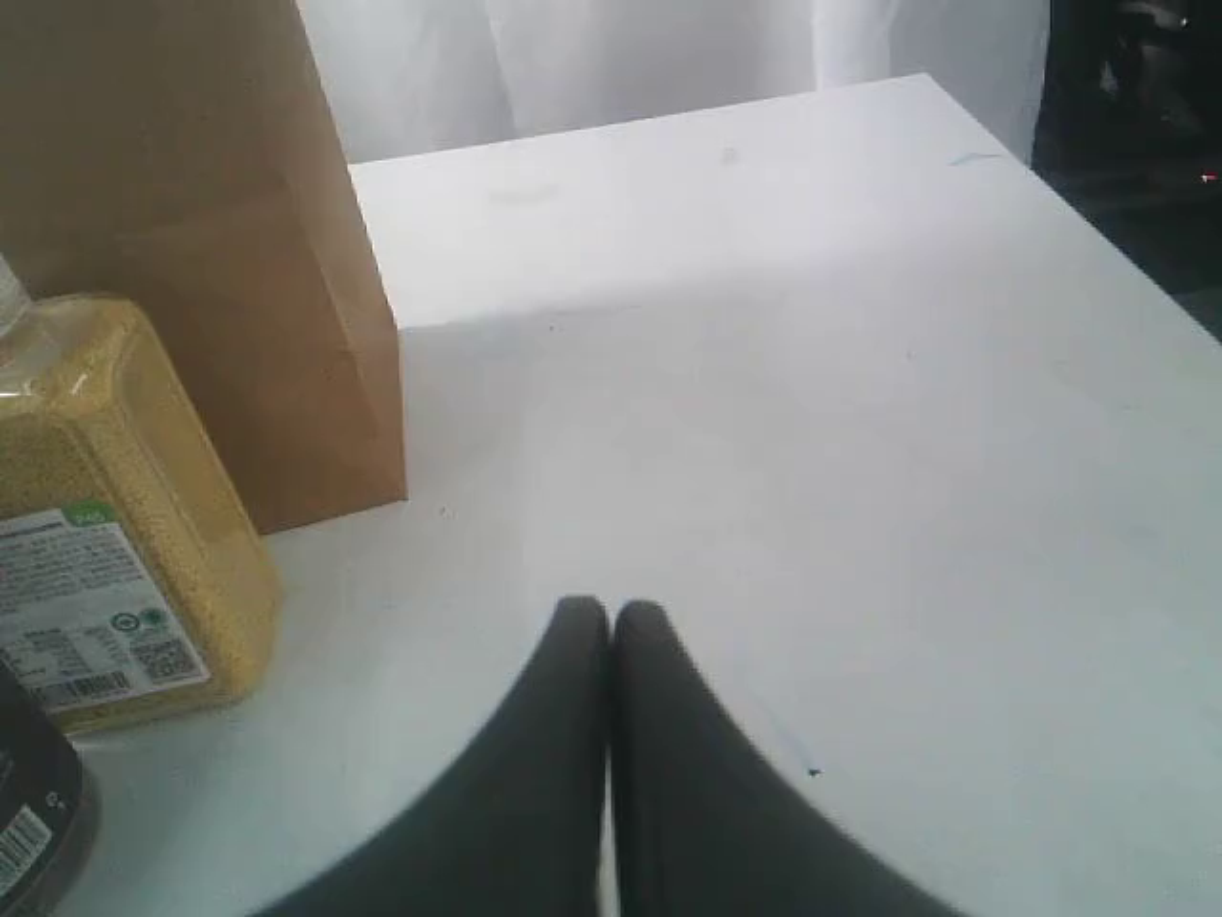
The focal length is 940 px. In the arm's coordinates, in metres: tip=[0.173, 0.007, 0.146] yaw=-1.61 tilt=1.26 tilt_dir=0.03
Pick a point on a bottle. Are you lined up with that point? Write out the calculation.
Bottle: pixel (138, 574)
Spot straight below the gripper: below the image
Error right in the image ≈ -0.154 m
Error up in the image ≈ 0.115 m
Image right, in the arm's axes = (cos(yaw), sin(yaw)) = (cos(-1.61), sin(-1.61)) = (-0.039, -0.999)
Image up, in the arm's axes = (-sin(yaw), cos(yaw)) = (0.999, -0.039)
Move = error right * image right + error up * image up = -0.154 * (-0.039, -0.999) + 0.115 * (0.999, -0.039) = (0.121, 0.149) m
Target = tip + move = (0.173, 0.007) + (0.121, 0.149) = (0.294, 0.156) m
Distance to move = sqrt(0.121^2 + 0.149^2) = 0.192 m
Lined up (within 0.02 m)? 0.192 >= 0.02, so no
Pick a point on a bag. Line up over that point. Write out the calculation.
Bag: pixel (176, 172)
Spot straight below the gripper: below the image
Error right in the image ≈ -0.133 m
Error up in the image ≈ 0.200 m
Image right, in the arm's axes = (cos(yaw), sin(yaw)) = (cos(-1.61), sin(-1.61)) = (-0.039, -0.999)
Image up, in the arm's axes = (-sin(yaw), cos(yaw)) = (0.999, -0.039)
Move = error right * image right + error up * image up = -0.133 * (-0.039, -0.999) + 0.200 * (0.999, -0.039) = (0.205, 0.125) m
Target = tip + move = (0.173, 0.007) + (0.205, 0.125) = (0.378, 0.132) m
Distance to move = sqrt(0.205^2 + 0.125^2) = 0.240 m
Lined up already (within 0.02 m)? 0.240 >= 0.02, so no
